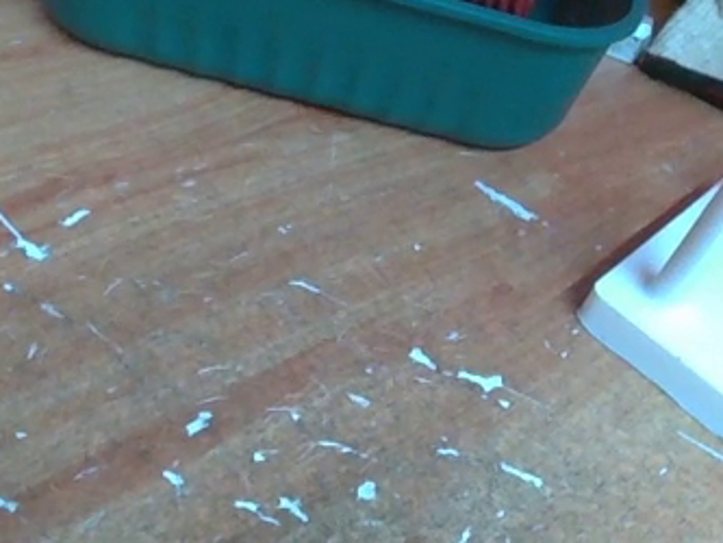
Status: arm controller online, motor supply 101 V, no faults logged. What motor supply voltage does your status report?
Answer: 101 V
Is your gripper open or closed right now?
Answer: I can't tell, because my gripper isn't visible in this view.
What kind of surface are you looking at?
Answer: It is a brown surface with a wood-grain look.
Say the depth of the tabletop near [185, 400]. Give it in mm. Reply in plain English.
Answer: From the viewpoint of this photo, the tabletop near [185, 400] is 235 millimetres away.
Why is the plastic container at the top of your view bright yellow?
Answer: It isn't yellow; it's dark green.
